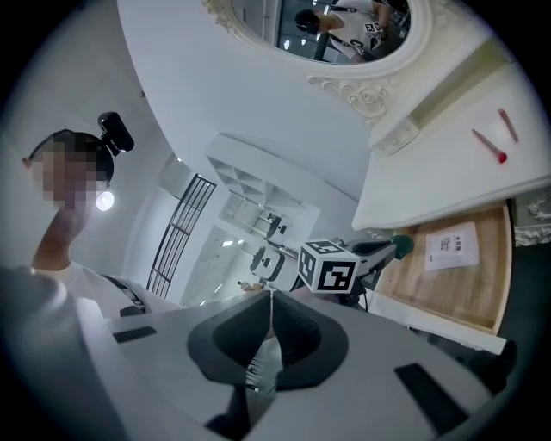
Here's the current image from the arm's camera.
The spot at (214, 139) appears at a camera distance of 40 in.
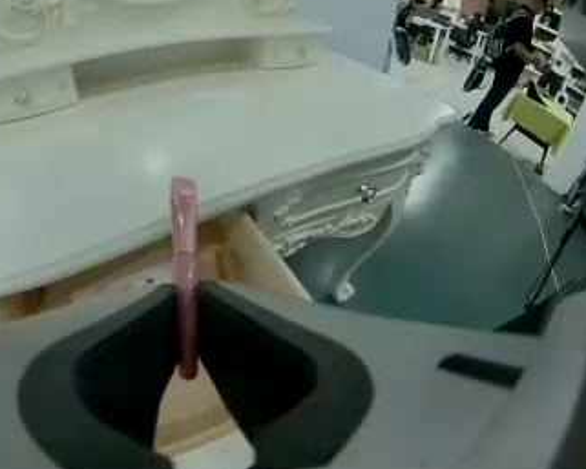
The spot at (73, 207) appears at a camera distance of 8 in.
